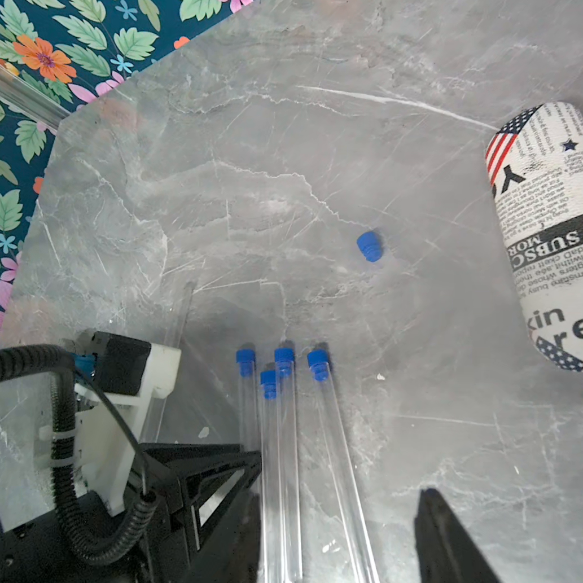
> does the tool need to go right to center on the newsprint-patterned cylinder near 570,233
Yes
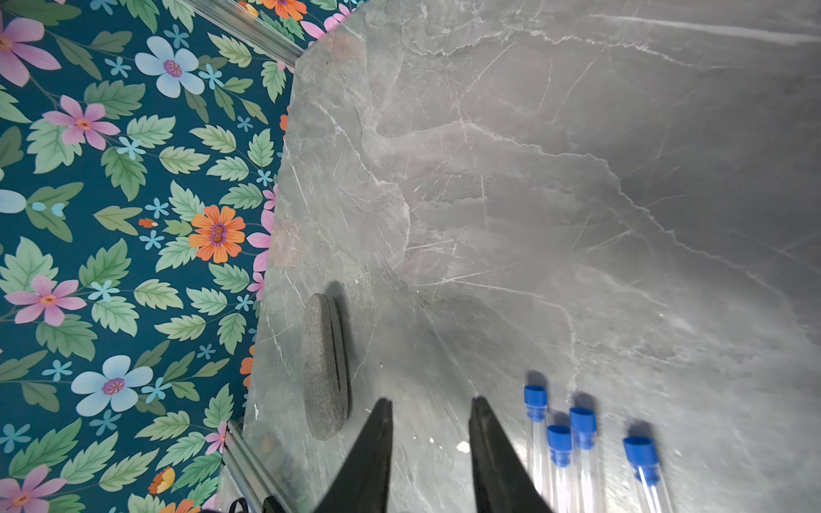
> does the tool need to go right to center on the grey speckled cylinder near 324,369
No
